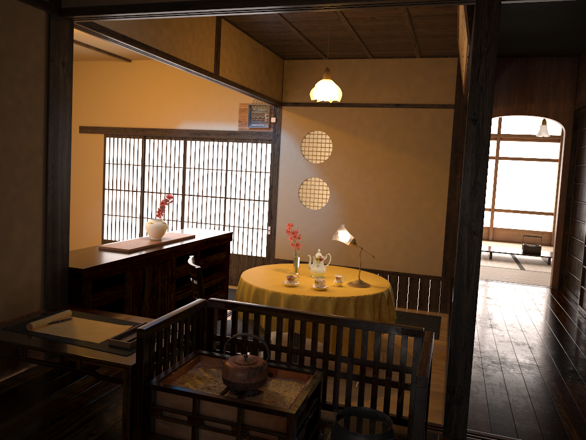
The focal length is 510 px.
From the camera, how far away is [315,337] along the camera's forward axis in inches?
98.6

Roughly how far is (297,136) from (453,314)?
4509mm

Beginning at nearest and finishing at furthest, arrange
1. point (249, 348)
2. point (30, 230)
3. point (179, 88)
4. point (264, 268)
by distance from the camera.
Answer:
point (30, 230) < point (249, 348) < point (264, 268) < point (179, 88)

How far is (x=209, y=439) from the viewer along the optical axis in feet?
6.67

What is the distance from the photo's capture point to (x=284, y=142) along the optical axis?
21.7ft

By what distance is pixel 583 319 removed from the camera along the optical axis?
14.8 feet

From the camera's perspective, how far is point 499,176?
13688 millimetres

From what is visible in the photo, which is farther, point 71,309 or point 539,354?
point 539,354

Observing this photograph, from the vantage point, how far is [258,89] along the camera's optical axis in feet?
19.1

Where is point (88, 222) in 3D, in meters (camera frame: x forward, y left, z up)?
(7.64, 3.07, -0.25)

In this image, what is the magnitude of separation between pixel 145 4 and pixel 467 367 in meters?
2.46

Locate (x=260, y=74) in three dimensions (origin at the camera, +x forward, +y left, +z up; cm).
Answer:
(584, 38, 150)

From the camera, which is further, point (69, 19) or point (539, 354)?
point (539, 354)

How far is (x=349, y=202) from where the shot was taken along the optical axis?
6402 mm

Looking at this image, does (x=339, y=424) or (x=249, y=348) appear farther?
(x=249, y=348)

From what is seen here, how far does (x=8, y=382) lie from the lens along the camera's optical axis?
2685 millimetres

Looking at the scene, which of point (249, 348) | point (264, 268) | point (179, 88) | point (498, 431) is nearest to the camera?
point (498, 431)

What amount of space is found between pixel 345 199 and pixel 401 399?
4146mm

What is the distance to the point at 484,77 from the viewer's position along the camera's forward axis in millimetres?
2236

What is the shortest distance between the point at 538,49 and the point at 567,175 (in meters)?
1.42

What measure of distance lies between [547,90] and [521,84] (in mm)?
288

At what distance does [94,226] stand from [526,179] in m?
11.0

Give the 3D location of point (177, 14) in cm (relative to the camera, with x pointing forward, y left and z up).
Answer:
(274, 62, 103)
